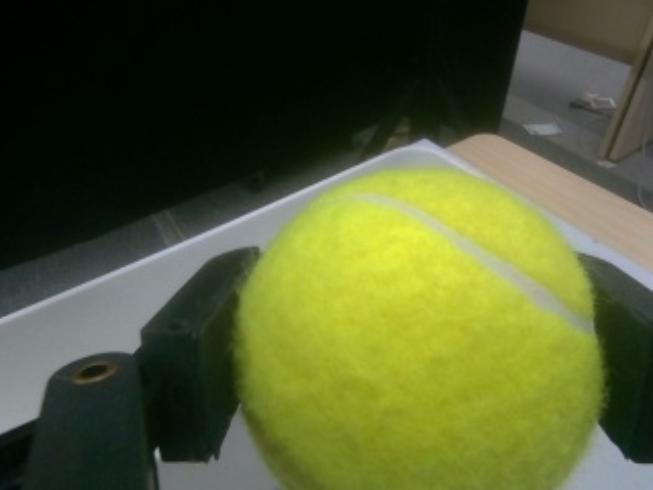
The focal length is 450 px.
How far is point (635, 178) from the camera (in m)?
1.524
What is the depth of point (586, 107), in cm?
189.0
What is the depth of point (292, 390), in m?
0.069
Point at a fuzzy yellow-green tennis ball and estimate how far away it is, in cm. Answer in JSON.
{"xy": [421, 368], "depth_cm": 6.4}
